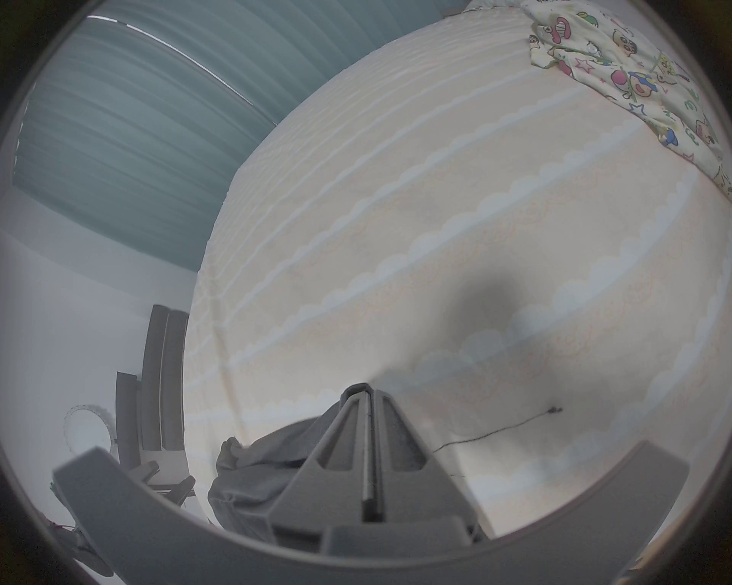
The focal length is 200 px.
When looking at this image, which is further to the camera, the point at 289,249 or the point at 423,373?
the point at 289,249

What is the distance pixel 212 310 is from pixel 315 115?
55.2 centimetres

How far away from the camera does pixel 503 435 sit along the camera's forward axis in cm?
7.5

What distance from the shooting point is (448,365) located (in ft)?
0.338

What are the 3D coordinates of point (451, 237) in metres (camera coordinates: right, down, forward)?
(0.057, -0.037, 0.124)

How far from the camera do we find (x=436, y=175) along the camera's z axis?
5.71 inches

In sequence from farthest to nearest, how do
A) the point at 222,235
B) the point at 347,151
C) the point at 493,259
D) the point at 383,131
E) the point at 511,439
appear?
the point at 222,235 → the point at 347,151 → the point at 383,131 → the point at 493,259 → the point at 511,439

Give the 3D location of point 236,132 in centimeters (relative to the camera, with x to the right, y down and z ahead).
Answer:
(-83.3, -103.1, 89.7)

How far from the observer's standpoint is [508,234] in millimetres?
104

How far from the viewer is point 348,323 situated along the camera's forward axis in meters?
0.149

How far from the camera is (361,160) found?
0.209m

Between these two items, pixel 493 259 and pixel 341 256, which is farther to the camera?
pixel 341 256

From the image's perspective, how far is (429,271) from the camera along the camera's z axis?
0.414ft

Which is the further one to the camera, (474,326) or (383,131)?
(383,131)

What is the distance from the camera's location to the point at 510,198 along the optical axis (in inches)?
4.23

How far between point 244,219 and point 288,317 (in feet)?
1.132

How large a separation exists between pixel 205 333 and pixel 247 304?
21.7 cm

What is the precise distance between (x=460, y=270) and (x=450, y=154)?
0.113m

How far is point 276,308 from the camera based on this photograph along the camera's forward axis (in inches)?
8.13

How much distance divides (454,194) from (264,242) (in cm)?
26.7

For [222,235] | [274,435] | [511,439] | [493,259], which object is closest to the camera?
[511,439]

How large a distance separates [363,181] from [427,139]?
3.18 inches

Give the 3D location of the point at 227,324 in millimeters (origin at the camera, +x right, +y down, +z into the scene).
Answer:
(-222, 50, 274)
